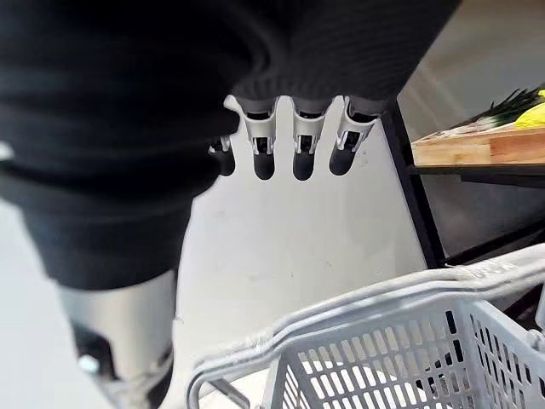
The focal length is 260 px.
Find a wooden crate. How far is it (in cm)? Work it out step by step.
Pixel: (506, 144)
Edges: (478, 132), (478, 164)
Size in the image = 164 - 132 = 32 px
Actual size ≈ 5.7 cm
Distance = focal length * actual size / size in the image = 260 * 5.7 / 32 = 46.3 cm
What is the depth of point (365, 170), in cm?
67.4
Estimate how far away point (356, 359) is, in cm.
28.4
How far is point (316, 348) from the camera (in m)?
0.26
